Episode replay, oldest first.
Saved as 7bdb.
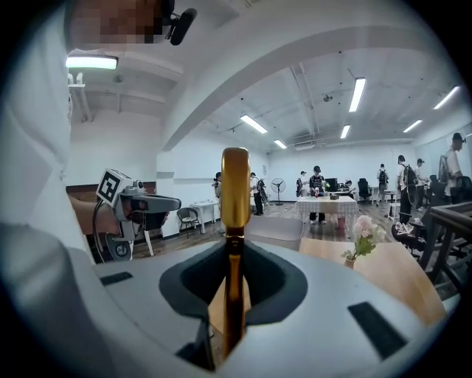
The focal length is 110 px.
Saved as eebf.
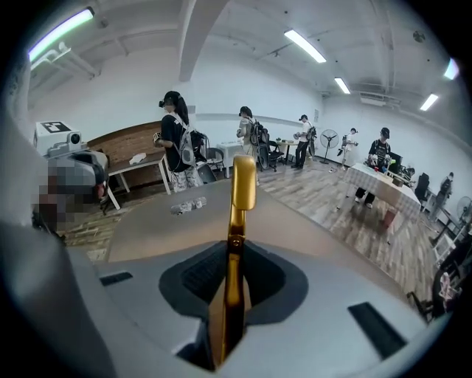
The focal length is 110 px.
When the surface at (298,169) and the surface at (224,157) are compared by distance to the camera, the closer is the surface at (224,157).
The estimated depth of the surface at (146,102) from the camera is 1.53 meters.
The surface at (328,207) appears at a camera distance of 1.61 meters.
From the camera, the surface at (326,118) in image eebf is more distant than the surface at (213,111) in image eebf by 1.40 meters.
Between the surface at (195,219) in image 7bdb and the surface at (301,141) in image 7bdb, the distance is 5.77 meters.
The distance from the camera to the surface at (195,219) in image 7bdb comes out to 2.79 meters.
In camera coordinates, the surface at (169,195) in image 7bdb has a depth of 2.49 meters.
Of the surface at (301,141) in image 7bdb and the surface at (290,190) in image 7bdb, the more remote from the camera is the surface at (290,190) in image 7bdb.
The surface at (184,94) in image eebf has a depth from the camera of 1.66 meters.
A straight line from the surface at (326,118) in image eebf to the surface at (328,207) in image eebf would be 4.70 meters long.
